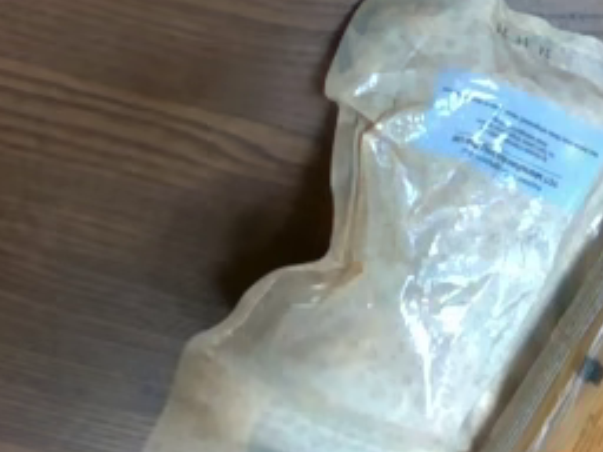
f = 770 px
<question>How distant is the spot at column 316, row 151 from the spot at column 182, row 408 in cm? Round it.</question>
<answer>12 cm</answer>
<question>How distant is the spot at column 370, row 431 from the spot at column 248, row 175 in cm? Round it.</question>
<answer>11 cm</answer>
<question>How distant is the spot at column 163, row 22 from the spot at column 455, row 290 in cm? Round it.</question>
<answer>16 cm</answer>
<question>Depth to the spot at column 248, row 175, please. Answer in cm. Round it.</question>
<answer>32 cm</answer>
